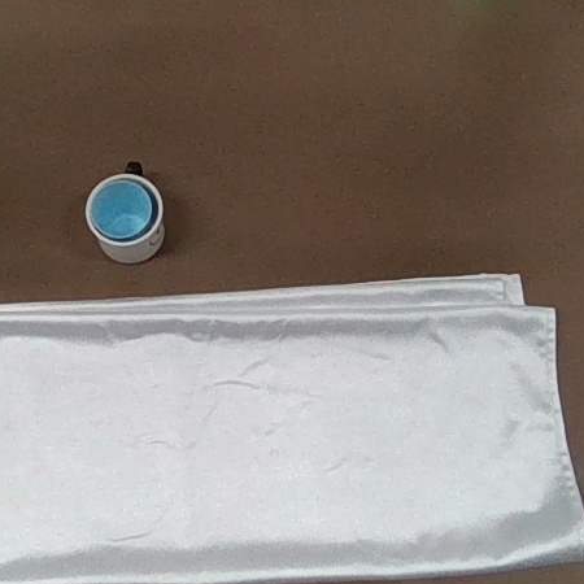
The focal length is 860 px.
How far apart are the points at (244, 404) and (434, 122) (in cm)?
47.2
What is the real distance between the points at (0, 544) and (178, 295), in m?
0.367
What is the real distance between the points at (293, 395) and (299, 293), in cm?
13.0
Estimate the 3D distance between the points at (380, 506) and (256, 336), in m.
0.248
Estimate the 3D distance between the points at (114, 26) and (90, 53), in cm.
5.3
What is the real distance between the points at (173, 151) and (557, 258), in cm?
52.7
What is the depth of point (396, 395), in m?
1.046
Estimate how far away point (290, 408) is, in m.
1.045
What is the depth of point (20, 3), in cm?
127.1
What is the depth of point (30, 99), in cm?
121.0
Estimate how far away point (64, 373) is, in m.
1.071
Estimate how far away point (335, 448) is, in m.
1.028
